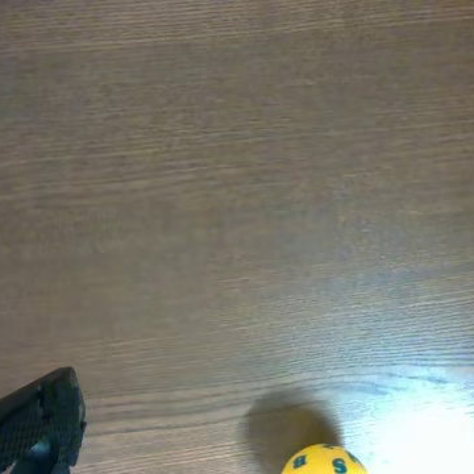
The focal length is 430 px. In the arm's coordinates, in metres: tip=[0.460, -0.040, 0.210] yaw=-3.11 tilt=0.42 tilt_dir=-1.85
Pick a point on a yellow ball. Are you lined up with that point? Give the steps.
Yellow ball: pixel (333, 454)
Going straight down, the gripper lands at: (248, 274)
Error right in the picture ≈ 0.056 m
Error up in the picture ≈ -0.120 m
Picture right, in the arm's axes = (cos(yaw), sin(yaw)) = (cos(-3.11), sin(-3.11)) = (-1.000, -0.032)
Picture up, in the arm's axes = (-sin(yaw), cos(yaw)) = (0.032, -1.000)
Move = error right · picture right + error up · picture up = 0.056 · (-1.000, -0.032) + (-0.120) · (0.032, -1.000) = (-0.060, 0.118) m
Target = tip + move = (0.460, -0.040) + (-0.060, 0.118) = (0.400, 0.078) m
Length of the move = √((-0.060)² + 0.118²) = 0.132 m
Lined up (within 0.02 m)? 0.132 ≥ 0.02, so no
